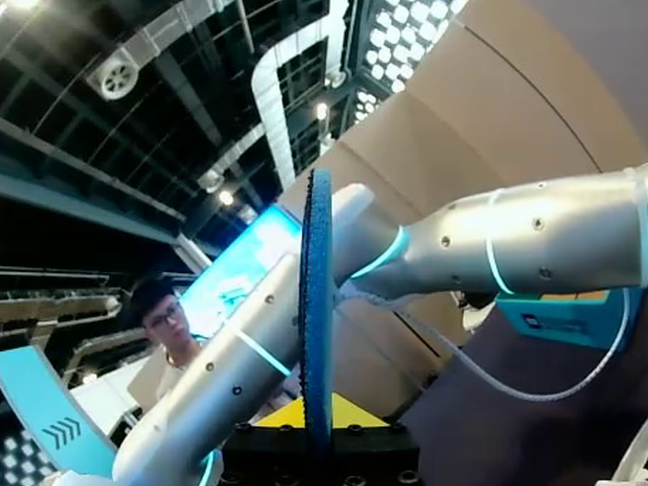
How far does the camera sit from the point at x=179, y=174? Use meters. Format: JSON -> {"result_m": 5.666}
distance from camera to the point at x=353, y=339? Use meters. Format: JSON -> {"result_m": 1.976}
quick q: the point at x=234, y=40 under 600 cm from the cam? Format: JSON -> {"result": true}
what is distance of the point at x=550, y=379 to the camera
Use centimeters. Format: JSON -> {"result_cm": 45.9}
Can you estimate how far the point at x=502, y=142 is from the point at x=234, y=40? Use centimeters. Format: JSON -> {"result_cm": 424.0}
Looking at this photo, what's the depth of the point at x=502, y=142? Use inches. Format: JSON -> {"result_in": 77.6}
